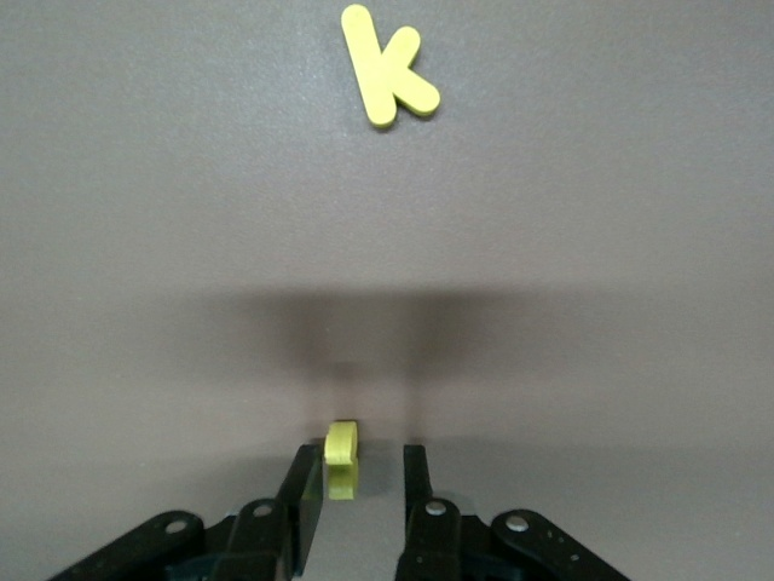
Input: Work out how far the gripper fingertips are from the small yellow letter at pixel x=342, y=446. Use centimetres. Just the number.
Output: 1.9
